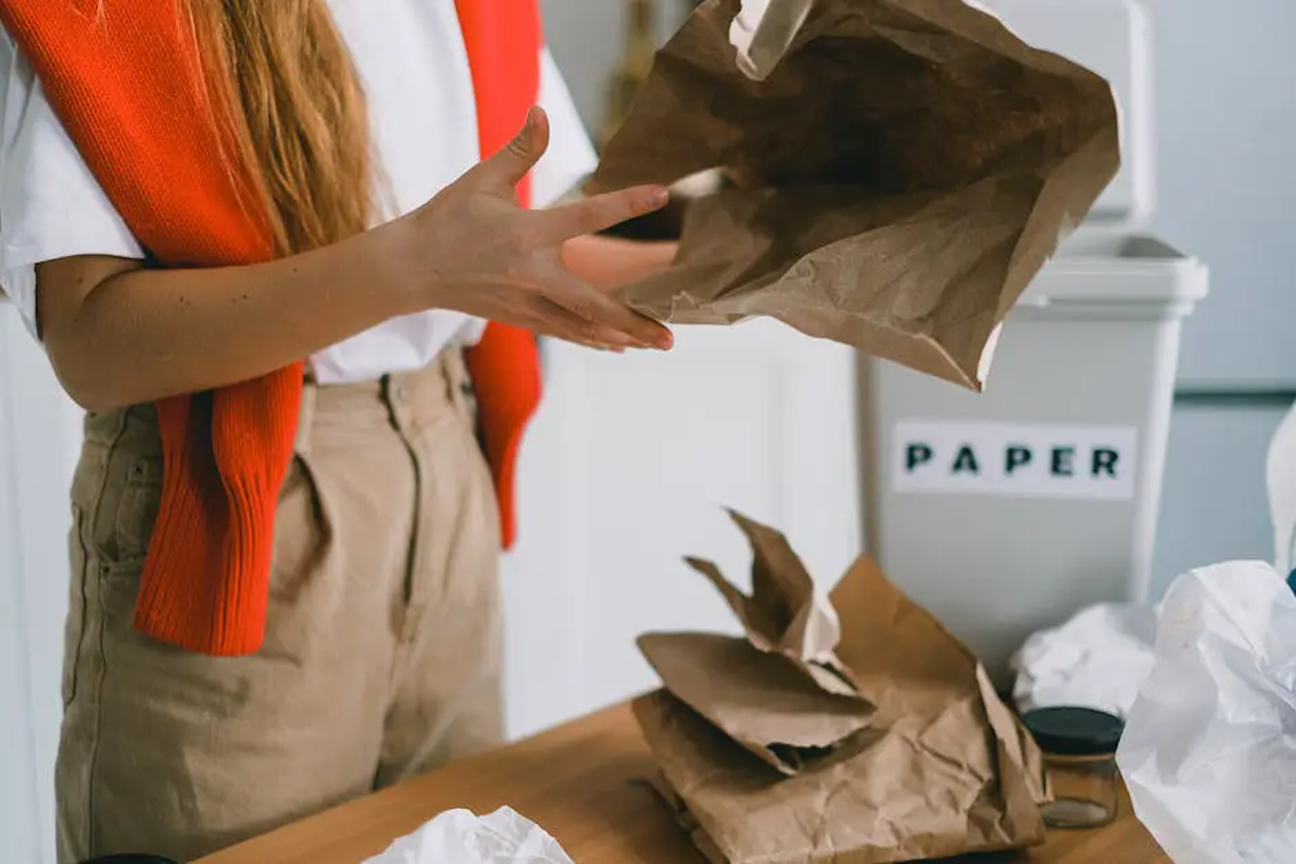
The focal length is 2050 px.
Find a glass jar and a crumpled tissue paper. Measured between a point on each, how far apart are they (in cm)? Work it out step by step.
Glass jar: pixel (1078, 765), depth ~ 134.1 cm
Crumpled tissue paper: pixel (1088, 660), depth ~ 145.4 cm
Gap across the image ~ 6.4 cm
Depth gap = 145.4 - 134.1 = 11.3 cm
Straight-line distance = sqrt(gap across the image**2 + depth gap**2) = sqrt(6.4**2 + 11.3**2) = 13.0 cm
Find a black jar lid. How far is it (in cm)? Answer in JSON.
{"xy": [1074, 731], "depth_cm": 133.8}
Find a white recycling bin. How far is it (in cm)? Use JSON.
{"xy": [1034, 452], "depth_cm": 151.4}
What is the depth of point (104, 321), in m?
1.277
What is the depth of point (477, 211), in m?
1.199
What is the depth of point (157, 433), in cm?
138.6
